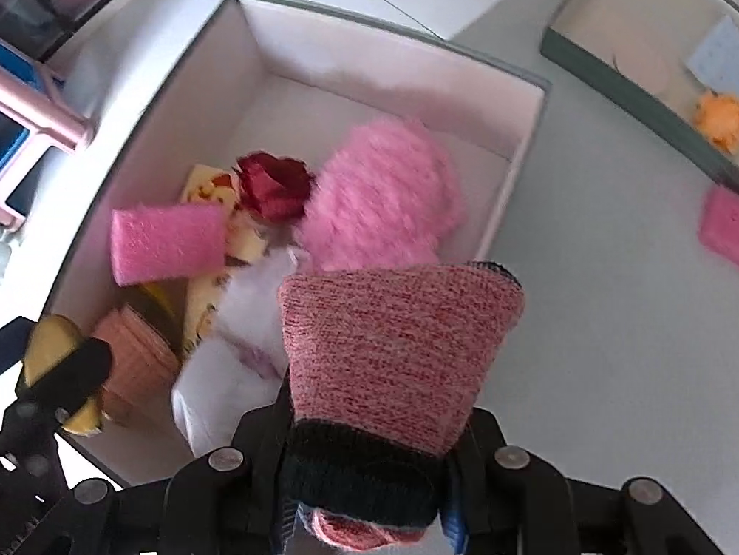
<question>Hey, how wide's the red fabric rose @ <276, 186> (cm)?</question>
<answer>3.8</answer>
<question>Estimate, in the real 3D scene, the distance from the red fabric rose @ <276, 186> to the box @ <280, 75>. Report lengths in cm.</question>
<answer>12.7</answer>
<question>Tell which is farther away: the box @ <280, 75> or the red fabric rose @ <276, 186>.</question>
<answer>box</answer>
